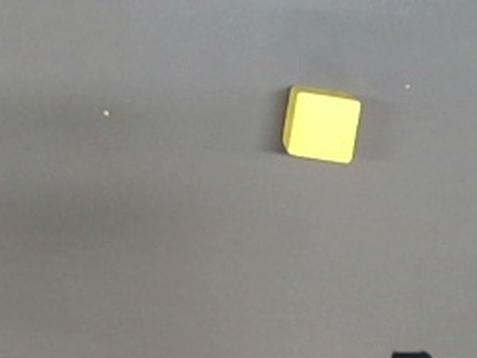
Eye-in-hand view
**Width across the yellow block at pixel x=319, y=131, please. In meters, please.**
Approx. 0.056m

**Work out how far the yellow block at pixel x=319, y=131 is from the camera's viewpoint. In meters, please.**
Approx. 0.587m

